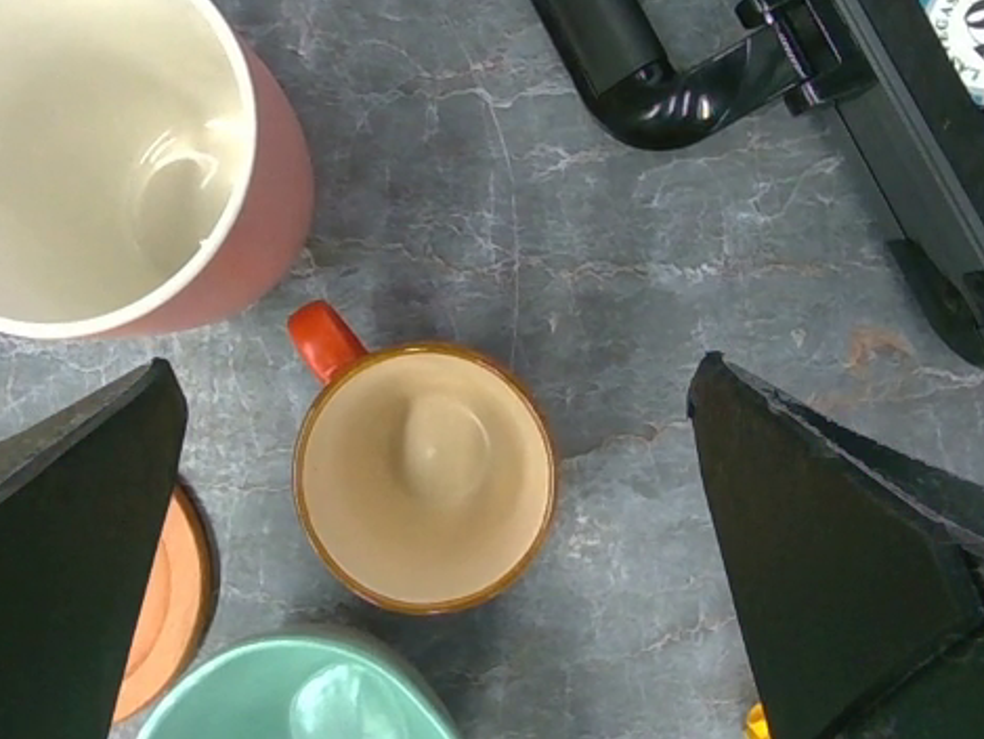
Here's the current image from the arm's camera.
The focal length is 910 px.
Moving the pink cup at x=87, y=171 horizontally to reach the brown cup at x=426, y=477: right or left?
A) left
B) right
Answer:
B
Which way along the image's horizontal axis does the teal cup at x=303, y=706 need to go to meet the pink cup at x=87, y=171? Choose left or right.
A) right
B) left
Answer:
B
